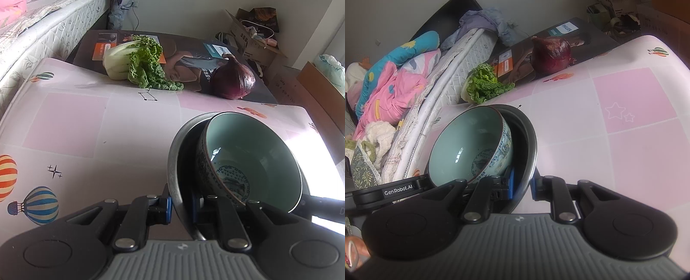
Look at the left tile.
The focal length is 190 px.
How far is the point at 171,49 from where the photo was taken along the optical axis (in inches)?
20.16

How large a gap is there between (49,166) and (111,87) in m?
0.160

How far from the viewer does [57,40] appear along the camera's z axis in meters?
0.497

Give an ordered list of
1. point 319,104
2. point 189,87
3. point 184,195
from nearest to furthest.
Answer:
point 184,195 → point 189,87 → point 319,104

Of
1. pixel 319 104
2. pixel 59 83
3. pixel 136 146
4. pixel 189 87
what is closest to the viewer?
pixel 136 146

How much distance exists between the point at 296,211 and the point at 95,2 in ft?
3.848

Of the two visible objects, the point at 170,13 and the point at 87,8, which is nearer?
the point at 87,8

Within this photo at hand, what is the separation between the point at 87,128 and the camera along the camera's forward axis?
219mm

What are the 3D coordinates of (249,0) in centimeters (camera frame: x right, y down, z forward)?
(63.3, -119.8, 120.5)

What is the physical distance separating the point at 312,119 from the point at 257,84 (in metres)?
0.465

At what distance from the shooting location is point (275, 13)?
3.716 ft

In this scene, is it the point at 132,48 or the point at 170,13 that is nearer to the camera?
the point at 132,48

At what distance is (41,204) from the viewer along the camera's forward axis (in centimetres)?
15.2

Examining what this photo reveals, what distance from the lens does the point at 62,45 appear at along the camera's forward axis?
550 mm

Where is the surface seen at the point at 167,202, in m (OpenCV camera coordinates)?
(-0.003, 0.034, 0.102)

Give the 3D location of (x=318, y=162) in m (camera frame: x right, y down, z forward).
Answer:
(0.290, 0.045, 0.298)

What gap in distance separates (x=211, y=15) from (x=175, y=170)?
5.464 ft

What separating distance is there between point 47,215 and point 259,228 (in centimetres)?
18.2

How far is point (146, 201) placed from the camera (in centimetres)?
9.3

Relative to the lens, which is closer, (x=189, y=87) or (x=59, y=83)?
(x=59, y=83)

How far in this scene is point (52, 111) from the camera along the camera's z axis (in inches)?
8.86

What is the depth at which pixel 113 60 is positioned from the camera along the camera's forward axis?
323 millimetres

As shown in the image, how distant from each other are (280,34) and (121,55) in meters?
1.440
